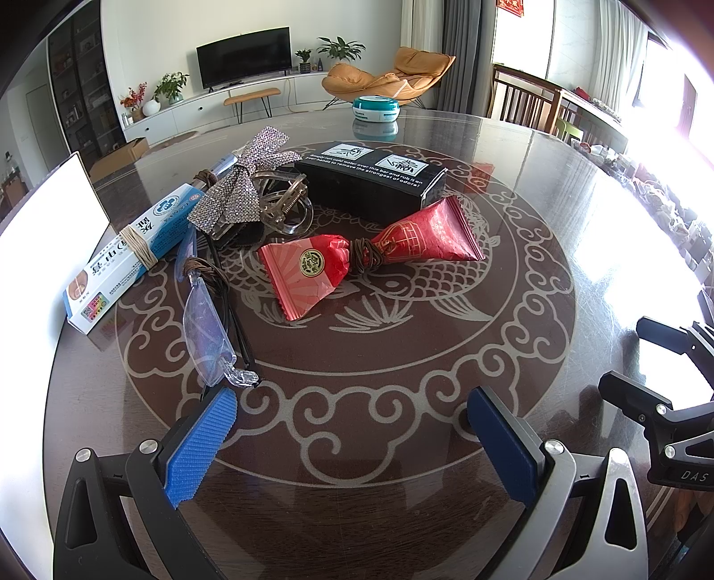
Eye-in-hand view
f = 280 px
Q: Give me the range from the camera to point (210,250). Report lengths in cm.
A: 16.3 cm
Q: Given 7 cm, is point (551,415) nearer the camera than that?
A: no
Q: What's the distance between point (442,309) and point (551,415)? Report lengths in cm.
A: 8.5 cm
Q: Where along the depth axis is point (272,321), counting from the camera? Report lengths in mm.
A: 138 mm
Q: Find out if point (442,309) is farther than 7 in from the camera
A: no
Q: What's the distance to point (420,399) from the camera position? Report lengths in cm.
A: 11.4 cm
